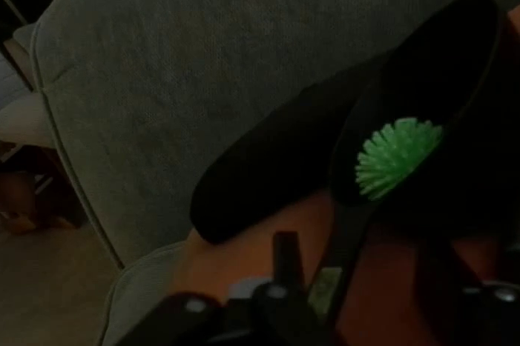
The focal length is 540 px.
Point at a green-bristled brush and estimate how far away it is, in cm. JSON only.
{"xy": [399, 155], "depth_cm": 19.9}
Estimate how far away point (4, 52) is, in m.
2.21
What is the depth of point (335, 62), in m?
0.48
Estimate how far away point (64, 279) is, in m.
1.58
